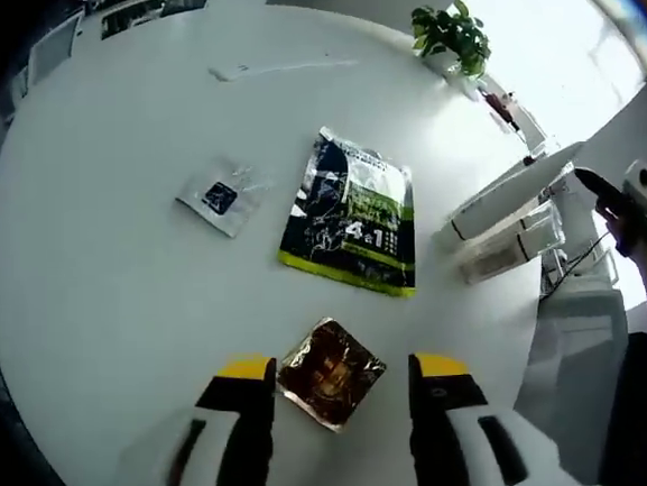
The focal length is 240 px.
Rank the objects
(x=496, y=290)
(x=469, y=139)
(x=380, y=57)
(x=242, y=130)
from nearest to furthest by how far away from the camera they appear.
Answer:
(x=242, y=130), (x=496, y=290), (x=469, y=139), (x=380, y=57)

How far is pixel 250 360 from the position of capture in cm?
9.8

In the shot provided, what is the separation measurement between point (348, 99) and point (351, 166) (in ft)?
0.490

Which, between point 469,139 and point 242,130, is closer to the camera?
point 242,130

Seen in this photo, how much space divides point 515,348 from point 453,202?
22.1 centimetres

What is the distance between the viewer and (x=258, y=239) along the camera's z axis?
0.557 ft

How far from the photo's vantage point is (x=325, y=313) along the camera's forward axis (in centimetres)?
16.3

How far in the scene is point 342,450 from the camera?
121mm

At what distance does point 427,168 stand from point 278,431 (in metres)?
0.329

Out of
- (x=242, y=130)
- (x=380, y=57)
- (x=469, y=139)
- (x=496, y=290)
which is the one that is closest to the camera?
(x=242, y=130)

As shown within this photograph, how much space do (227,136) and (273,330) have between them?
17.9 cm

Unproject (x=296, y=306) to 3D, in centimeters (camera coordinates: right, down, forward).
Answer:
(-1.9, 4.4, 15.9)

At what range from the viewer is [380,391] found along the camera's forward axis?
14.9 centimetres

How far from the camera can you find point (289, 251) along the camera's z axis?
17.2 cm

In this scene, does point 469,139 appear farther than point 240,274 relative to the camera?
Yes

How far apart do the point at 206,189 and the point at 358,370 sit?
17.9 cm

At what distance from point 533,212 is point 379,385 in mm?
219

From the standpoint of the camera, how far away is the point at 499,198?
0.507ft

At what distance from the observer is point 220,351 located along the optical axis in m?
0.129

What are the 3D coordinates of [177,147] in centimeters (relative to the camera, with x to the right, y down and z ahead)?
(-13.6, -8.9, 17.7)

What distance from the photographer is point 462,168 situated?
0.333 meters

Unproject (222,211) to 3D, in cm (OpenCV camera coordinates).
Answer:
(-7.7, -2.4, 16.8)

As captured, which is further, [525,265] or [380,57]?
[380,57]
